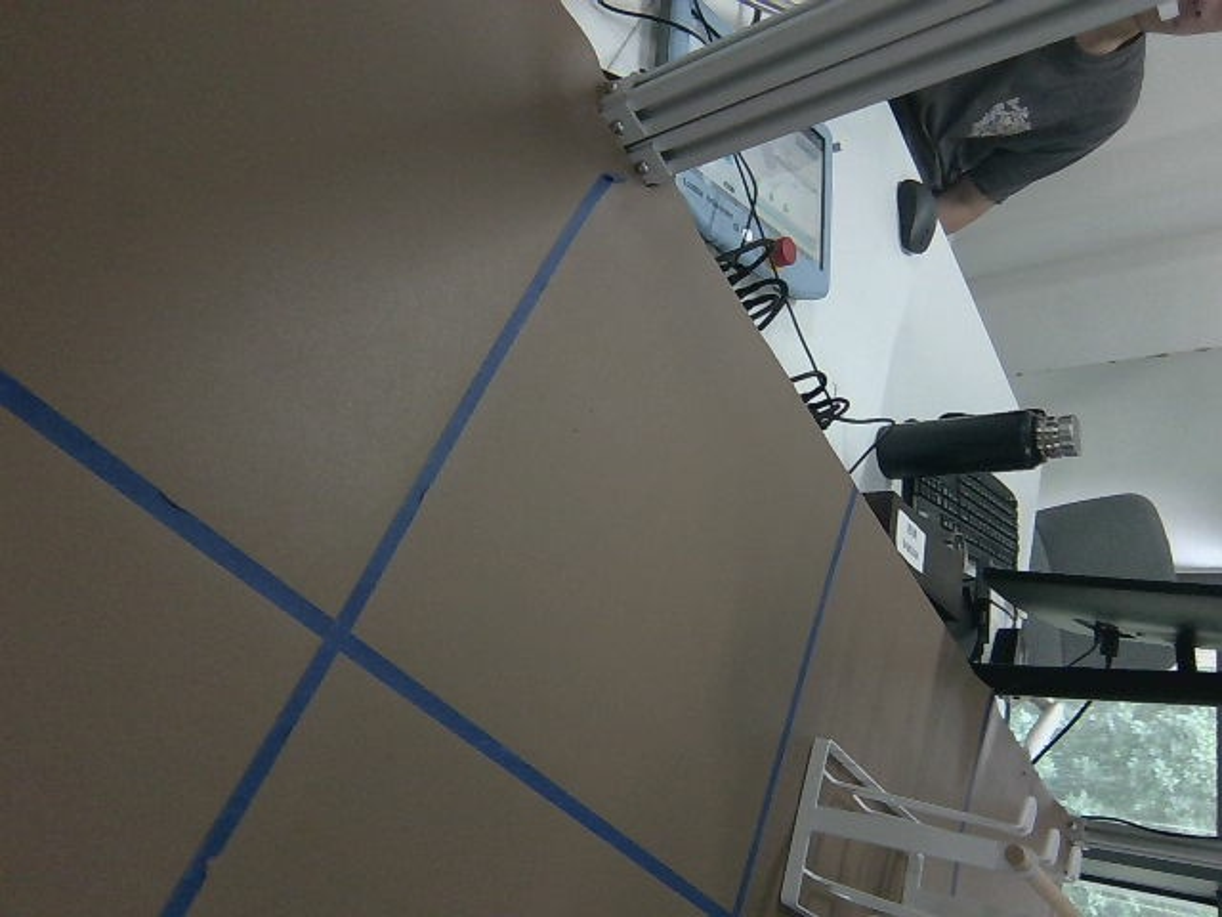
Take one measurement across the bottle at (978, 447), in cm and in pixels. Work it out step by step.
Real span ≈ 6.6 cm
Opposite edges: (976, 415), (980, 470)
Span in the image = √((980 - 976)² + (470 - 415)²) = 55 px
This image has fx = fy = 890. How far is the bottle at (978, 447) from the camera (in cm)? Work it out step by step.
Depth = focal length × real span / span in the image = 890 × 6.6 / 55 = 106.8 cm
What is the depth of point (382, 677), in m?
0.426
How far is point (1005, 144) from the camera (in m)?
1.516
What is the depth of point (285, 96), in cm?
41.1
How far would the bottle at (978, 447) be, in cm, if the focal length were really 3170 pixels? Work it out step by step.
Depth = focal length × real span / span in the image = 3170 × 6.6 / 55 = 380.4 cm
